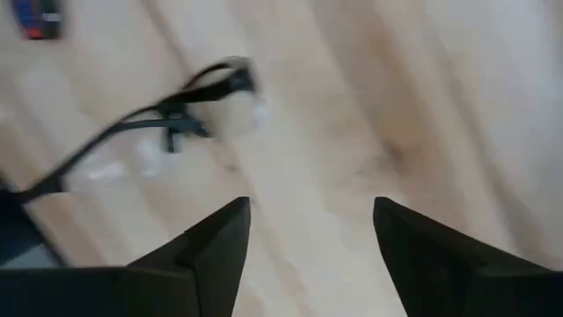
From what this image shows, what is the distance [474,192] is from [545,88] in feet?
0.19

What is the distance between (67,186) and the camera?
9.54 inches

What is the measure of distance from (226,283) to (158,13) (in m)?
0.16

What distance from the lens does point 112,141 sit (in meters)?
0.21

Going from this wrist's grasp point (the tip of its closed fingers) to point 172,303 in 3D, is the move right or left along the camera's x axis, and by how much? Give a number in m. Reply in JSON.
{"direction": "left", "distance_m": 0.031}

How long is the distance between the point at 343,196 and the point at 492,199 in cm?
7.9

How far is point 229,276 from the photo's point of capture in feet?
0.27

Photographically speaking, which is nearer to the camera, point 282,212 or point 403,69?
point 403,69

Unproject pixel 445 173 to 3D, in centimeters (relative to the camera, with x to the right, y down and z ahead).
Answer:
(8.6, 0.8, 15.3)

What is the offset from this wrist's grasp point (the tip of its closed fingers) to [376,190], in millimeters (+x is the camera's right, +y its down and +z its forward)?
(42, 0, 58)

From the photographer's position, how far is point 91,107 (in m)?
0.21

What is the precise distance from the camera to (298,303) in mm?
214

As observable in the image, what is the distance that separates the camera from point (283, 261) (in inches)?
8.03

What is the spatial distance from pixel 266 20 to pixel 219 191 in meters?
0.11

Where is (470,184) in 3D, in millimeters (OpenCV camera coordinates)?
(98, 14, 151)

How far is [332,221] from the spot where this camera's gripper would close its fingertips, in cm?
7.8

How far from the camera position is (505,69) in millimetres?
130

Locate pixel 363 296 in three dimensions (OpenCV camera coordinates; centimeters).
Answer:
(5.3, 9.5, 19.5)

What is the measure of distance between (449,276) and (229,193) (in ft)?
0.50

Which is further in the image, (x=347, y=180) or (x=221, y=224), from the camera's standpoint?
(x=347, y=180)

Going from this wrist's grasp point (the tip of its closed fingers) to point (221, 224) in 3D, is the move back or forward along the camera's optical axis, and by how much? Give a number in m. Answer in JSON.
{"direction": "back", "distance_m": 0.030}

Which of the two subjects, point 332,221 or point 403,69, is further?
point 332,221

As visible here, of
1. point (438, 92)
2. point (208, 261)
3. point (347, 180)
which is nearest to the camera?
point (208, 261)

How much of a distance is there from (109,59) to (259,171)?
126mm

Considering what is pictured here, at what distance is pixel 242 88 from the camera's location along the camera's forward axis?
16.7 centimetres

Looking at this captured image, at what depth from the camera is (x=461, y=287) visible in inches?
2.38

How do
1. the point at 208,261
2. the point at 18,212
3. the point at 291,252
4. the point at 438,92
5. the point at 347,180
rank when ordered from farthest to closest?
the point at 18,212 → the point at 291,252 → the point at 347,180 → the point at 438,92 → the point at 208,261
